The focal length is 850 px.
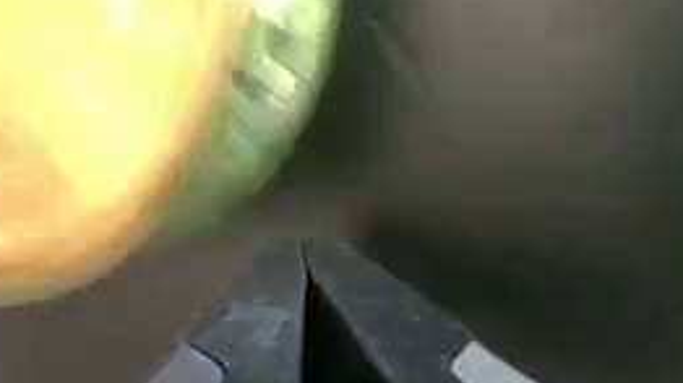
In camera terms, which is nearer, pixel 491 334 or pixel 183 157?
pixel 183 157

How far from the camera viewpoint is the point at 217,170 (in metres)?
0.104

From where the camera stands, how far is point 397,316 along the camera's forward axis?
0.082 metres

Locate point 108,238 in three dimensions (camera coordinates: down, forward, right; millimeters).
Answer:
(6, 99, -28)

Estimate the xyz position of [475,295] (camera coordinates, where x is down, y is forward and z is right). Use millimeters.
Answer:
(14, 119, 18)

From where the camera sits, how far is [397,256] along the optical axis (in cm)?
12.2

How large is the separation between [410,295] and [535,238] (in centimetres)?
3.4

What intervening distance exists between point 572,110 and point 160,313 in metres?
0.071

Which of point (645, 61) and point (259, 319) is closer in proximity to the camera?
point (259, 319)

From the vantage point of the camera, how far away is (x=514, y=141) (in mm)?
114

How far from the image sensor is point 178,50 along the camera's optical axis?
9.7 cm

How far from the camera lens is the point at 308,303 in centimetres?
8.7

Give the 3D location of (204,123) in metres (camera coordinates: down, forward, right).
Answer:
(-0.008, 0.097, -0.016)

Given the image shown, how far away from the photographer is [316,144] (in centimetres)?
12.4

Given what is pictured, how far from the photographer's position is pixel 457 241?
0.391ft

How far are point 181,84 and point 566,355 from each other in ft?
0.202

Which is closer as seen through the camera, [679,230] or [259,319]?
[259,319]

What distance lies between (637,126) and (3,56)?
0.081 m

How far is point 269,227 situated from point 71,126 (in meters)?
0.037

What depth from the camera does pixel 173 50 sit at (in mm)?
97
